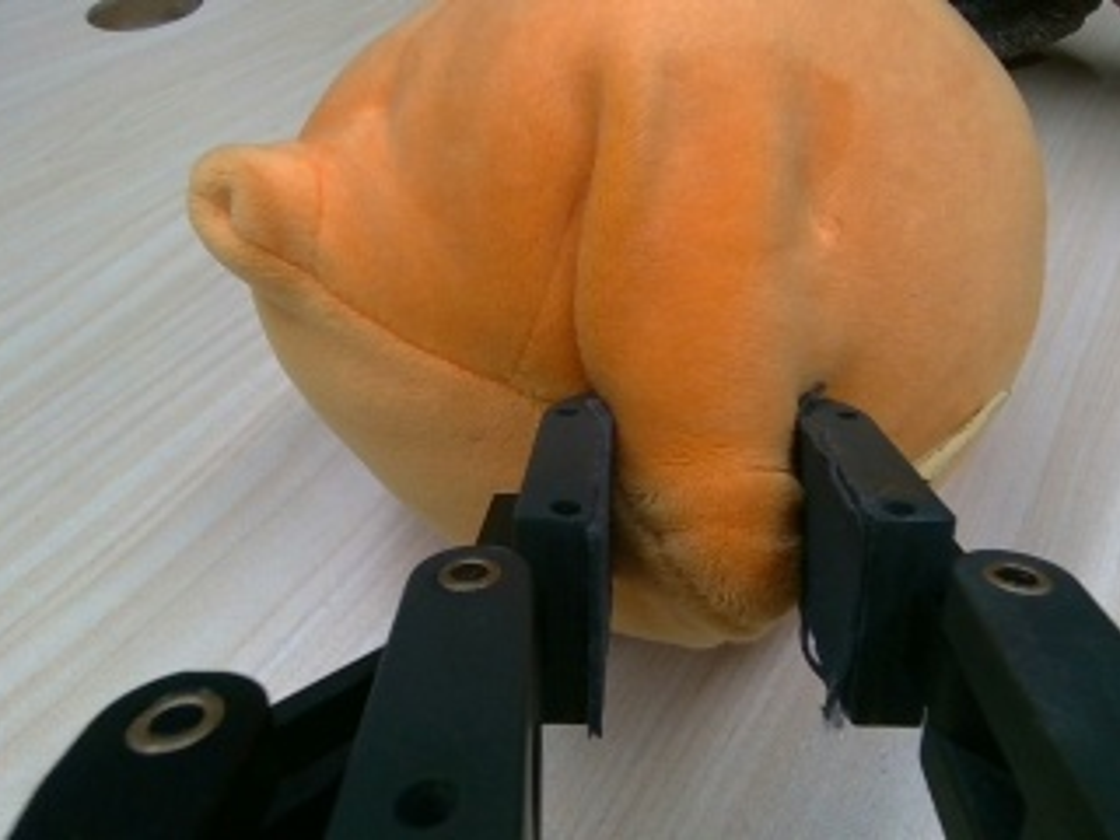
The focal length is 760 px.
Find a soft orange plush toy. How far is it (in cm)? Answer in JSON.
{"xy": [680, 204], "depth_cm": 8.9}
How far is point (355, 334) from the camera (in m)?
0.102
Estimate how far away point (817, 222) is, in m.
0.096
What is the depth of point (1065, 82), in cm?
29.4
